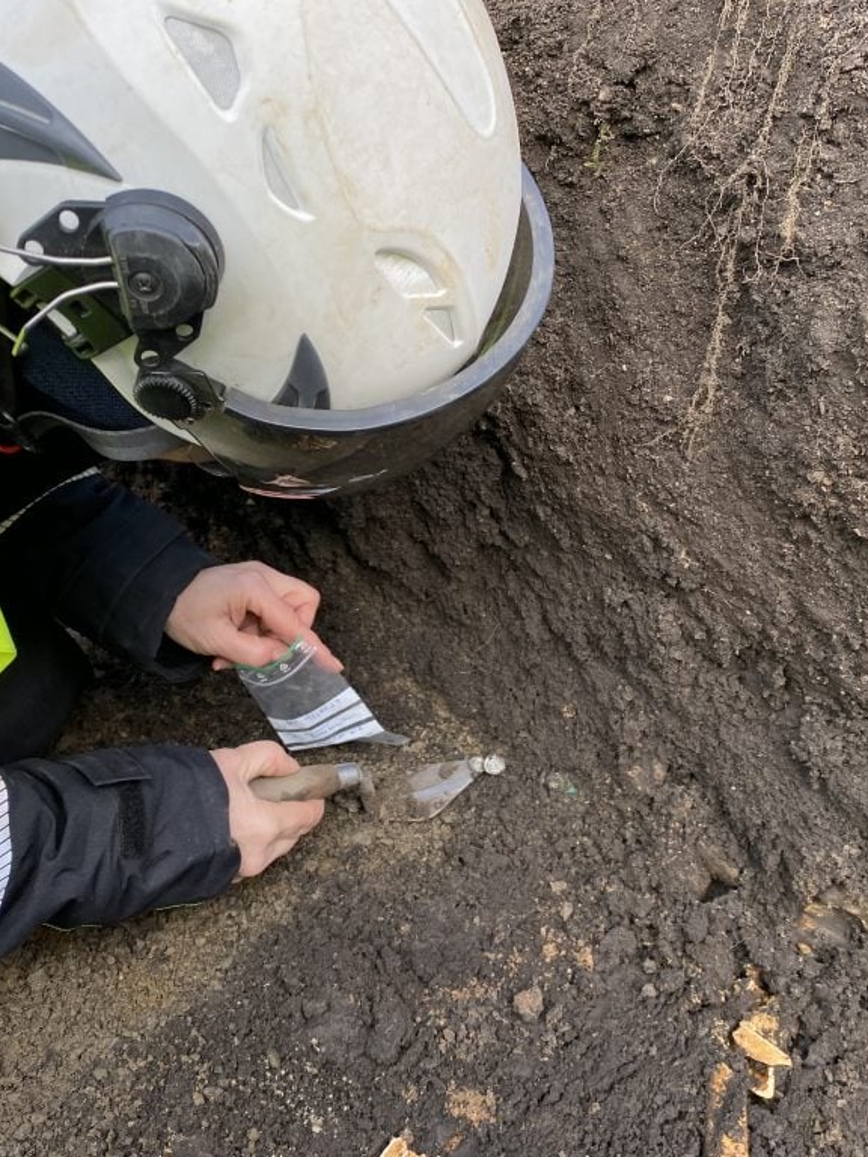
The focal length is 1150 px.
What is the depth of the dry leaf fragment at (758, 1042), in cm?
67.6
